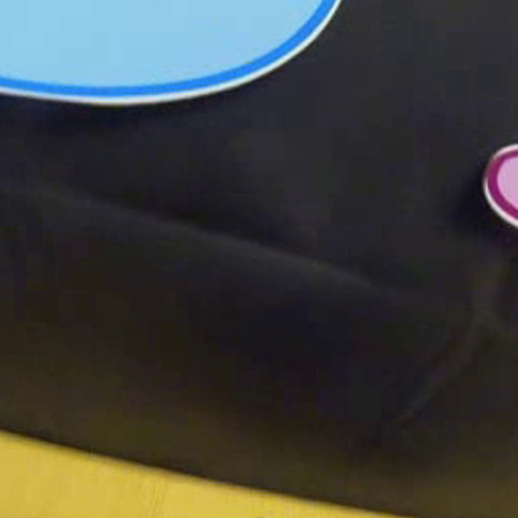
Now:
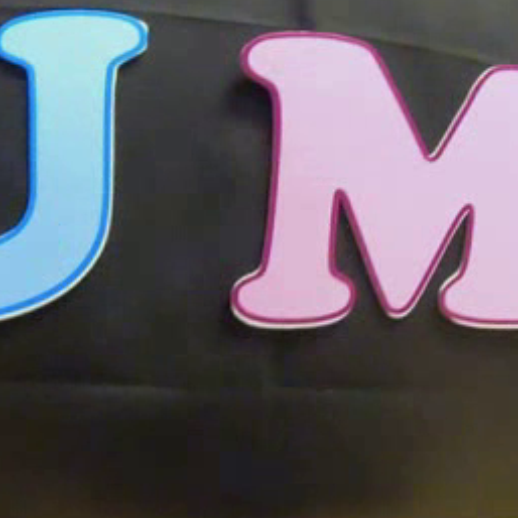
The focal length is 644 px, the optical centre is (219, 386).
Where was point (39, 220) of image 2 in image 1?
out of view
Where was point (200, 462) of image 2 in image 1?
[341, 385]
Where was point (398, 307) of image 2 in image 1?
out of view
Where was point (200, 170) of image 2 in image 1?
out of view
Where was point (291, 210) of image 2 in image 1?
out of view
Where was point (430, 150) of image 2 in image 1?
out of view
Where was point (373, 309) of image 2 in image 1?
out of view
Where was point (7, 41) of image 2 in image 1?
out of view
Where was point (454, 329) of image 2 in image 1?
out of view
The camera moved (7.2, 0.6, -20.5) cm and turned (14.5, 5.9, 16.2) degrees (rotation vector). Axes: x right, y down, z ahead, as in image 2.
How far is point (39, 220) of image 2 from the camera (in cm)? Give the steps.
Same point in image 1: out of view, so can't triangulate
Depth ≈ 50.8 cm
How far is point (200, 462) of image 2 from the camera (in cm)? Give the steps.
Same point in image 1: (341, 385)
Lens distortion: too large to triangulate
Depth ≈ 64.6 cm
